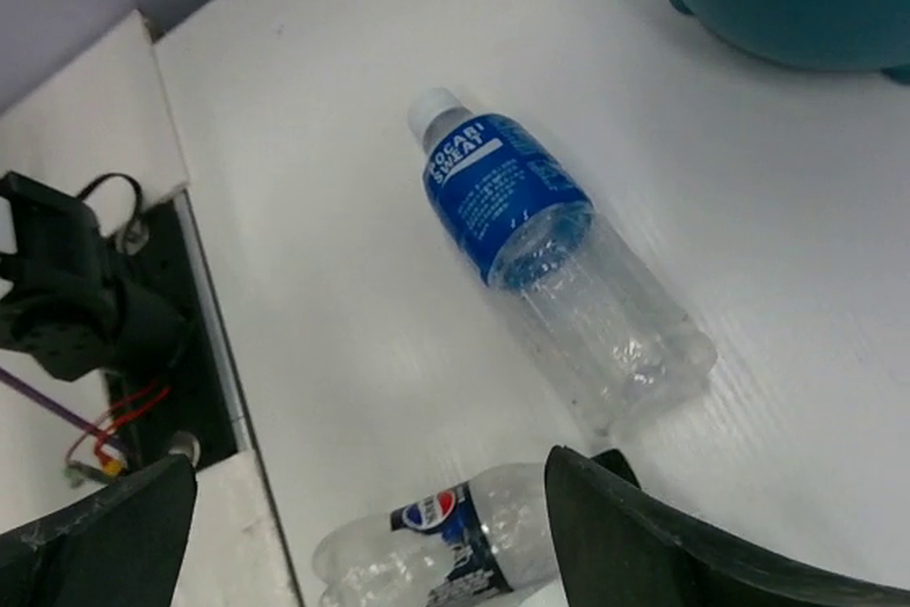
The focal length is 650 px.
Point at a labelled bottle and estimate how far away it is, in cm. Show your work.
Position in the image: (622, 351)
Edges: (411, 106), (668, 407)
Apparent size = √((668 − 411)² + (407 − 106)²) = 396 px
Physical size ≈ 21.4 cm
Distance from the camera = focal length × physical size ÷ apparent size = 650 × 21.4 ÷ 396 = 35.1 cm
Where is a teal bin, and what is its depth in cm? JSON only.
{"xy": [814, 26], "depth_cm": 26.1}
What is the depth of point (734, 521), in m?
0.29
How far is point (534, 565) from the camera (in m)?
0.28
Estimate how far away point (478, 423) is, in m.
0.35
